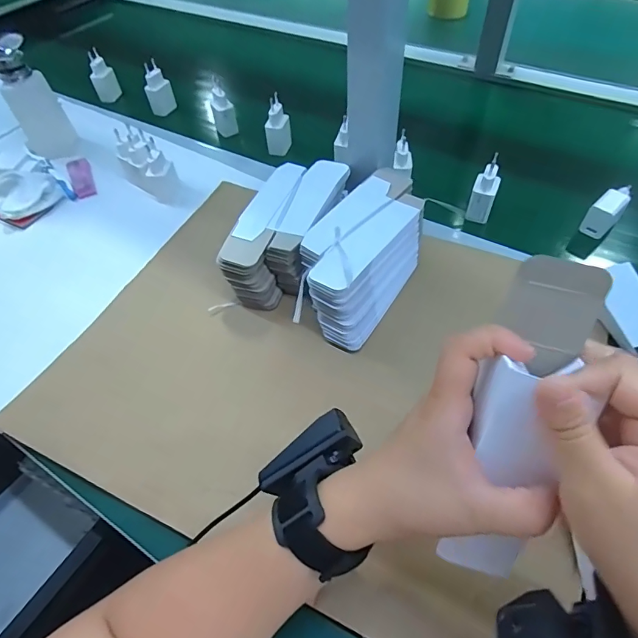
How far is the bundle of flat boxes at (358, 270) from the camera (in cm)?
44.9
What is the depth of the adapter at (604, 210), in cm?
53.4
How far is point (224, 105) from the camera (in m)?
0.669
